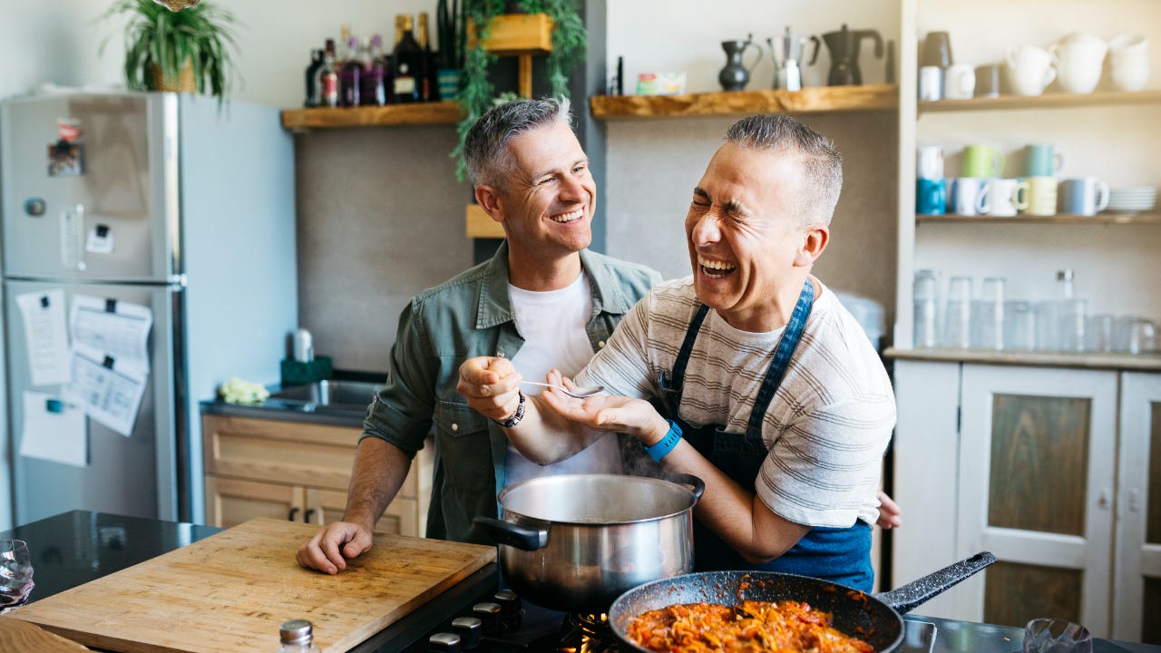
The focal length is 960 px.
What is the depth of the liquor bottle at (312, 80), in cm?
393.6
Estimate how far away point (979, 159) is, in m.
3.17
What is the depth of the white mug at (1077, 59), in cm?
298.6
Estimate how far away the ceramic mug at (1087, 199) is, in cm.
302.0
